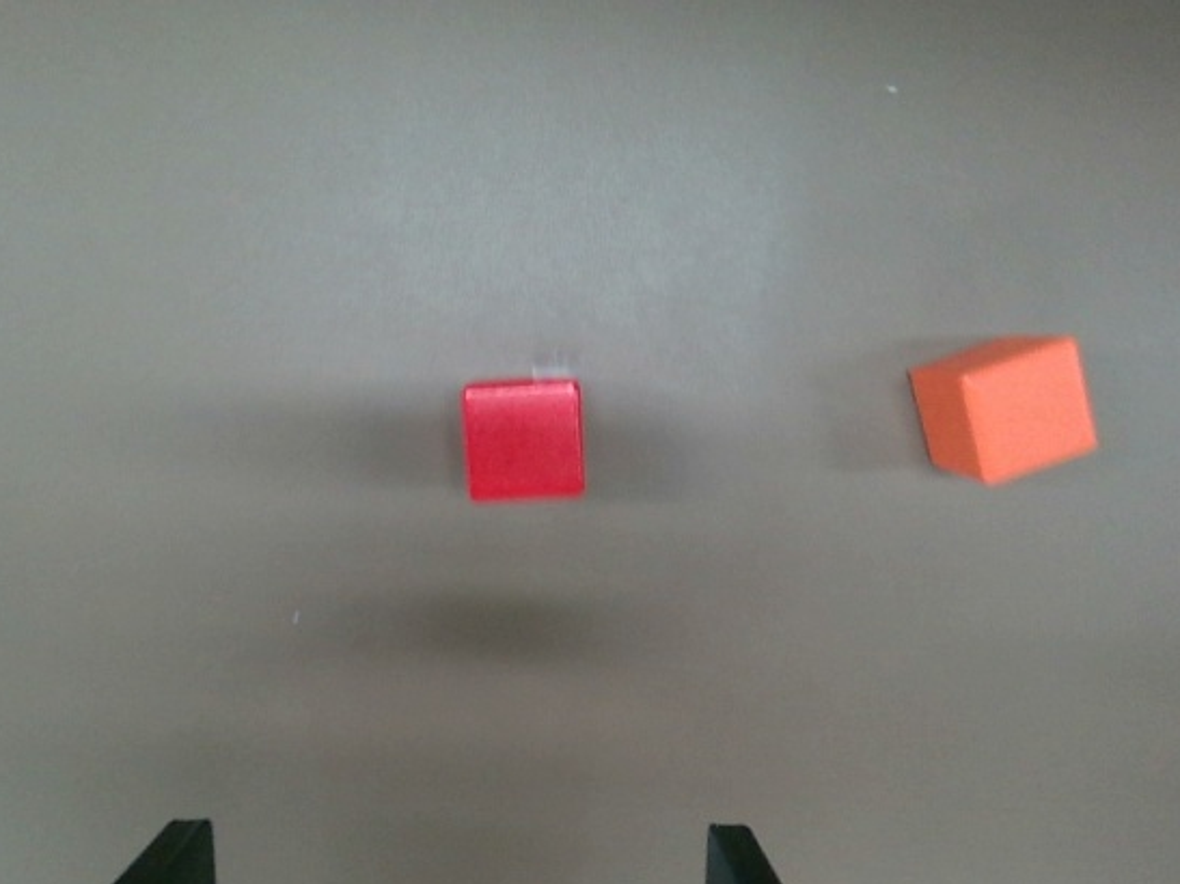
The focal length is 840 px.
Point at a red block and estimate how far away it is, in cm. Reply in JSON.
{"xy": [520, 425], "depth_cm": 35.1}
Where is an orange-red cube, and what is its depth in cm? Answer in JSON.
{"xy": [1006, 410], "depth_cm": 35.4}
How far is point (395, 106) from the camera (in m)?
0.37
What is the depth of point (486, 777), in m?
0.44
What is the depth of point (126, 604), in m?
0.42
